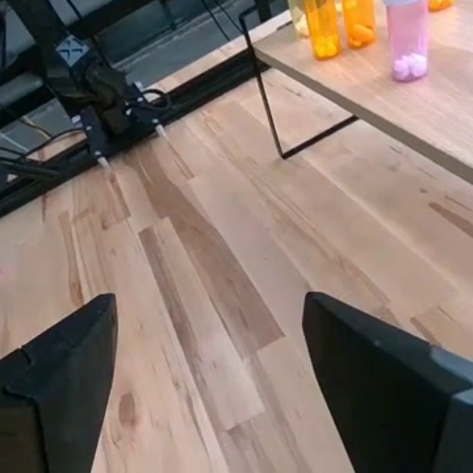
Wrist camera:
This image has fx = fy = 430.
How far do I need to slide sideways to line up with the pink bottle at <411, 40>, in millimetres?
143 mm right
The yellow bottle at <327, 45> sits on which side of the fingers, left or right?
right
I need the approach-axis distance from the fingertips to the yellow bottle at <327, 45>. In millimetres, please.
287 mm
I'm the arm. In my wrist camera, how far is the yellow bottle at <327, 45> above or below where I'm pointing, in millimetres?
80 mm up
